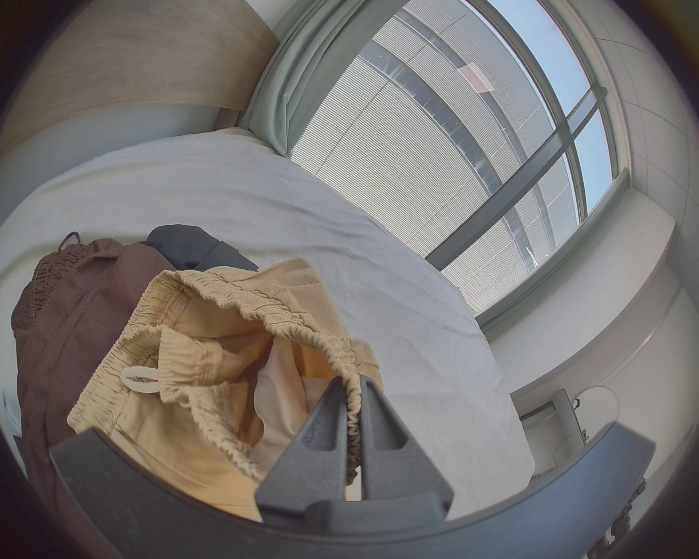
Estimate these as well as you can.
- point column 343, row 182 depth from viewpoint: 104 centimetres
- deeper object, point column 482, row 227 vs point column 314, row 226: point column 482, row 227
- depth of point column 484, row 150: 92 centimetres
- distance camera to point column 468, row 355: 68 centimetres
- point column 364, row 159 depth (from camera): 96 centimetres
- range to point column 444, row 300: 94 centimetres
